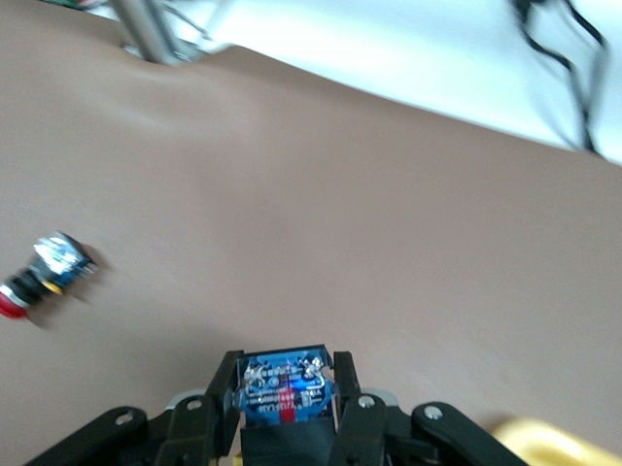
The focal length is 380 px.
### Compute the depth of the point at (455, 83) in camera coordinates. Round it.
about 0.40 meters

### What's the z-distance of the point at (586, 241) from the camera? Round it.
about 0.34 meters

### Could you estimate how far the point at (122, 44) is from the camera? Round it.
about 0.44 meters

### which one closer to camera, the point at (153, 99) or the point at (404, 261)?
the point at (404, 261)

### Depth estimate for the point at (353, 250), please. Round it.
about 0.34 meters

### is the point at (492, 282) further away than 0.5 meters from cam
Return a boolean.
false

